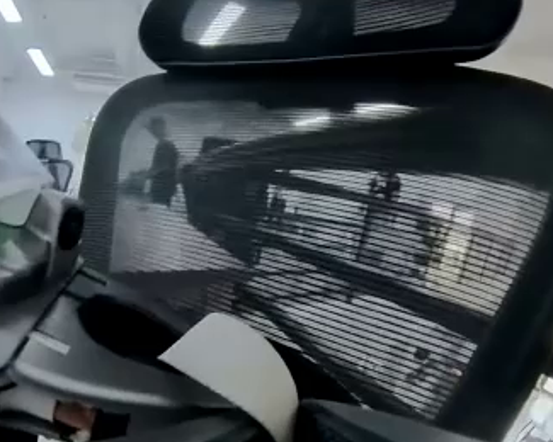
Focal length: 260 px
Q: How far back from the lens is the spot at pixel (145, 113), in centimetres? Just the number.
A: 29.6
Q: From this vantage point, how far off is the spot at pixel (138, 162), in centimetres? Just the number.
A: 29.2
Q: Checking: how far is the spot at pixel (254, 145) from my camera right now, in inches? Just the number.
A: 9.3
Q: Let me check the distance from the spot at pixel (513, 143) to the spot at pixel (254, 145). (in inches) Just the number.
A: 8.2
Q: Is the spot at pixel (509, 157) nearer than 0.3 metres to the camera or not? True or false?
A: true
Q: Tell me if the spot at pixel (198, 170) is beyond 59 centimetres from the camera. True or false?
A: false
